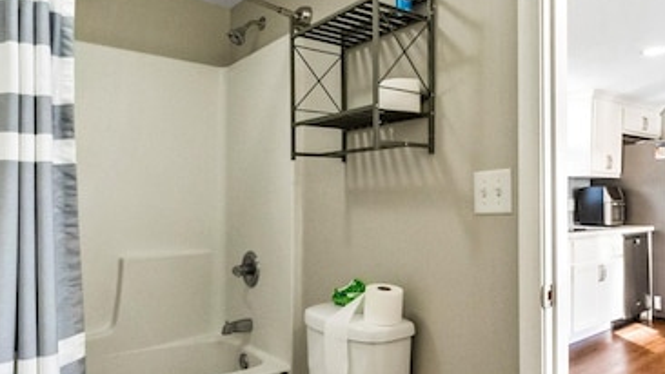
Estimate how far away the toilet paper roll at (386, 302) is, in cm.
140.6
